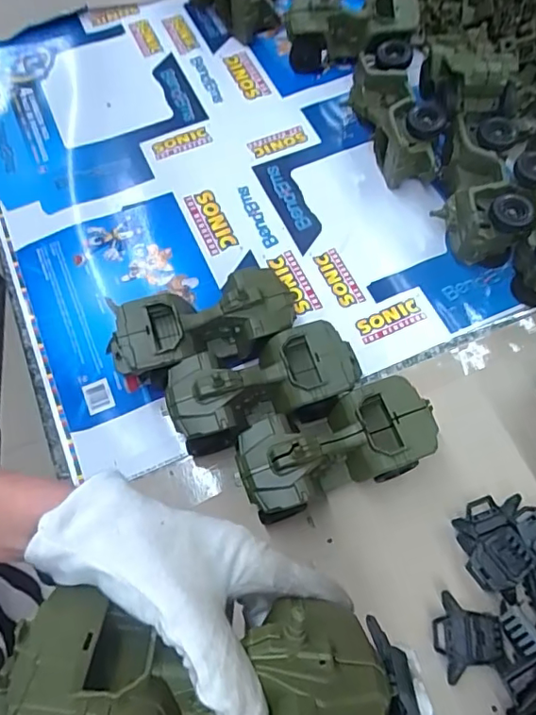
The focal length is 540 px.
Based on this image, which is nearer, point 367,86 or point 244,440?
point 244,440

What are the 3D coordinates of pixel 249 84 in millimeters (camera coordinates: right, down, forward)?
(-26, -382, 758)

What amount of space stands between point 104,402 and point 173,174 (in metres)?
0.312

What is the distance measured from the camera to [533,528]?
1.572 feet

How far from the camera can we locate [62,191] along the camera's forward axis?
679 millimetres

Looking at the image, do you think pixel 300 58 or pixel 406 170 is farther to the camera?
pixel 300 58

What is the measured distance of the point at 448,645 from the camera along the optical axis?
0.462 meters

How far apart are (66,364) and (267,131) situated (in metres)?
0.402

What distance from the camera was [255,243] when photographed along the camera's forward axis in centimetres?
64.7

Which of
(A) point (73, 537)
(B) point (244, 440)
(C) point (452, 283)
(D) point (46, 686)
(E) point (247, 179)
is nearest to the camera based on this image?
(D) point (46, 686)

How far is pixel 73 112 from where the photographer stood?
32.23 inches

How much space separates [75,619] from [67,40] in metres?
0.825

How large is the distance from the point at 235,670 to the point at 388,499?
29.9cm

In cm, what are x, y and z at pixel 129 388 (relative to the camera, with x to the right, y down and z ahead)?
(-14.7, 3.3, 57.6)

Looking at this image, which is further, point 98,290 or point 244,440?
point 98,290

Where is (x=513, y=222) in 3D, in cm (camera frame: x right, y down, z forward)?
(25.6, -14.1, 56.4)

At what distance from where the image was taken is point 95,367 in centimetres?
58.4

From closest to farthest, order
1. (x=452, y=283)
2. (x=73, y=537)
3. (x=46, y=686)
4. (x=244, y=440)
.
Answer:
(x=46, y=686) → (x=73, y=537) → (x=244, y=440) → (x=452, y=283)

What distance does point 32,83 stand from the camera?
2.499 feet

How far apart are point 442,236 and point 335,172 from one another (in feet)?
0.536

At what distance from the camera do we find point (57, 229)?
2.170 ft

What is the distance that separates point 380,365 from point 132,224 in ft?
1.128

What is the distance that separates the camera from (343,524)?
0.508 metres
